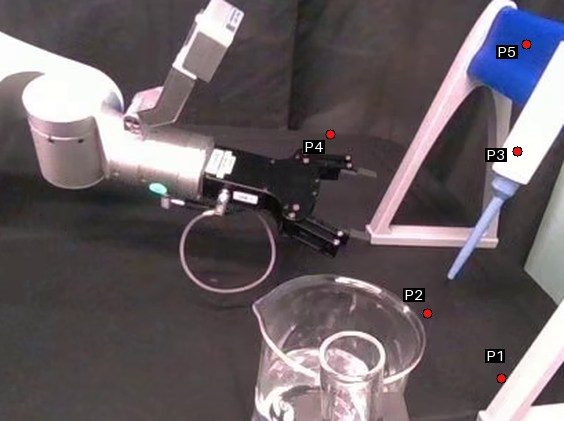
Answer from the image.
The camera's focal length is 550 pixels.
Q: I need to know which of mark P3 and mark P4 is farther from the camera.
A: mark P4
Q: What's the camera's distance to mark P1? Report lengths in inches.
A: Around 17.6 inches.
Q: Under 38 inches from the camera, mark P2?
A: yes
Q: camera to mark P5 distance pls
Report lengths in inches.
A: The depth is 18.2 inches.
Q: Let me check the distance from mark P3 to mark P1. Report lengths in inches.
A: It's about 7.7 inches.
